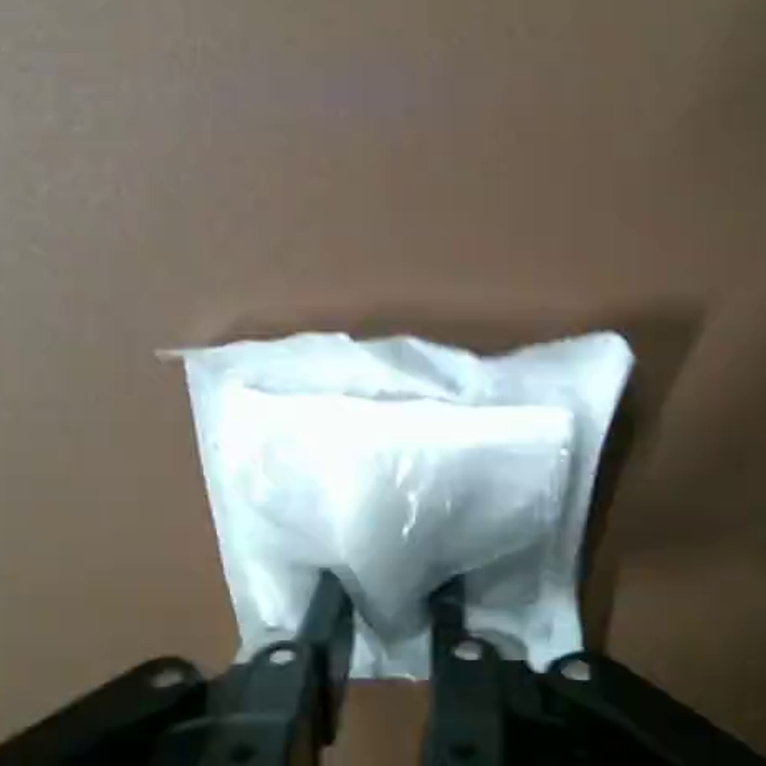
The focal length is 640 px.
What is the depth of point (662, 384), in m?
0.139
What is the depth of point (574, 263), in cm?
12.6
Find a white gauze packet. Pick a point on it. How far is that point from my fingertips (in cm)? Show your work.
Where the fingertips would meet: at (395, 596), depth ~ 15.6 cm
White gauze packet: at (404, 464), depth ~ 12.0 cm
Ahead = object depth - fingertip depth = 12.0 - 15.6 = -3.6 cm
Right of the fingertips ~ 0.4 cm
Down from the fingertips ~ -3.7 cm
Total distance = sqrt(ahead**2 + right**2 + down**2) = sqrt((-3.6)**2 + 0.4**2 + (-3.7)**2) = 5.2 cm
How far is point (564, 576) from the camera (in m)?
0.142
